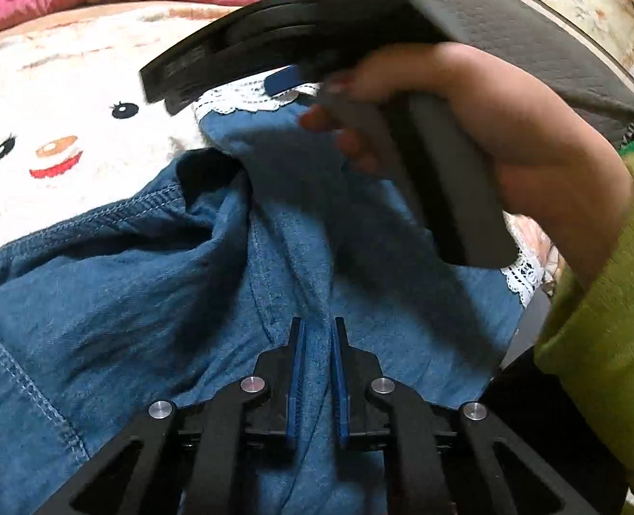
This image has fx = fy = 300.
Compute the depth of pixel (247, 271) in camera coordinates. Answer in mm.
124 millimeters
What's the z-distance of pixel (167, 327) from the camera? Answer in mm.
91 millimeters
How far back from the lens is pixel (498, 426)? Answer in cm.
5.3 centimeters
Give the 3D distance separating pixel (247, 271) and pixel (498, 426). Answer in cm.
10.7 centimeters
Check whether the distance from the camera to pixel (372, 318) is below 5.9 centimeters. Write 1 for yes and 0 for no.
0
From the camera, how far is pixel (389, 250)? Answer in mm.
165 millimeters
